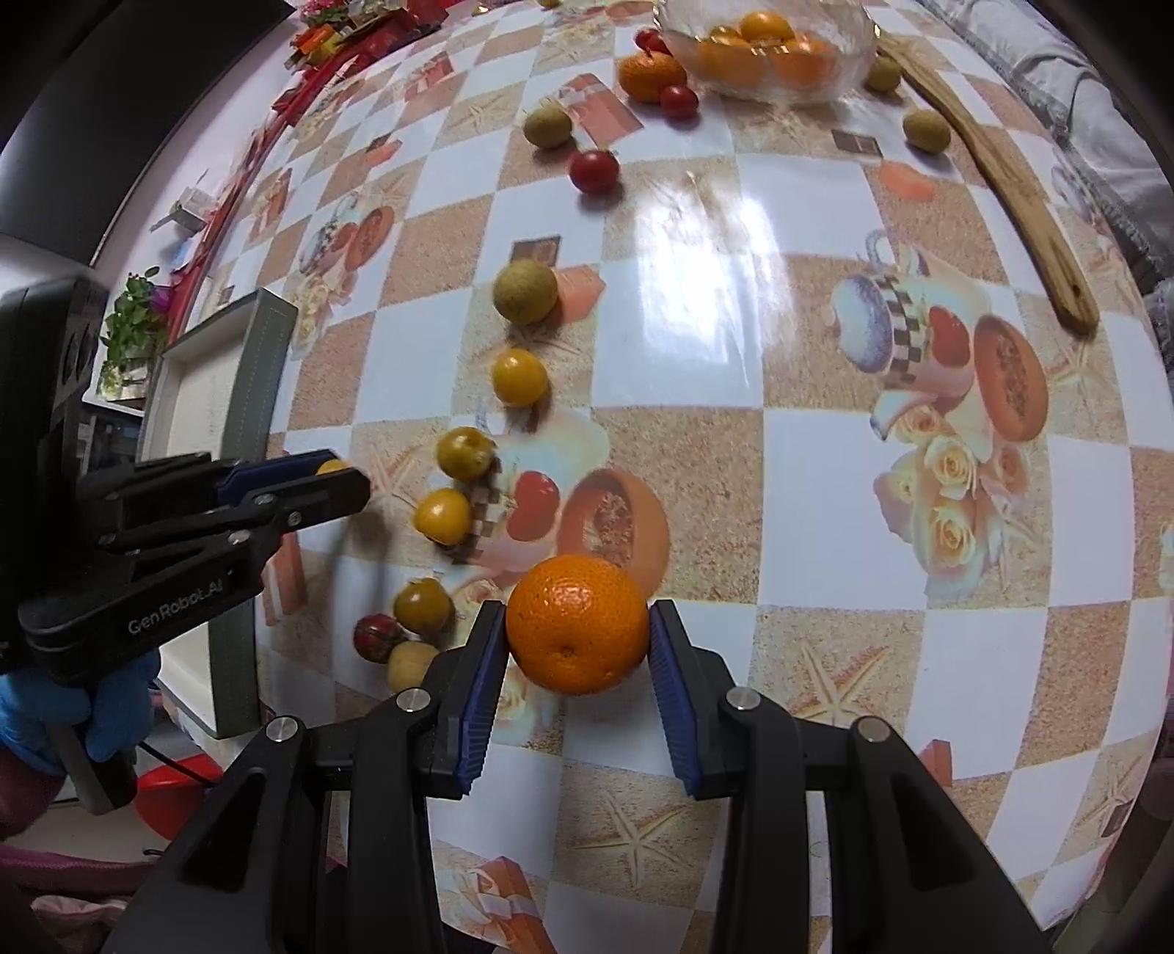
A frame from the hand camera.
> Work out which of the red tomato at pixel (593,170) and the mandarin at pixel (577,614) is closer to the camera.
The mandarin
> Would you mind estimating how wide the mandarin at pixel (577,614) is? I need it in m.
0.035 meters
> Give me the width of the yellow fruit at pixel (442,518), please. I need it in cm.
2.1 centimeters
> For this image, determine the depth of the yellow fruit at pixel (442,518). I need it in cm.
16.6 centimeters
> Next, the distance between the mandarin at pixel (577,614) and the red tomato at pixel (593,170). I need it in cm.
18.4 centimeters
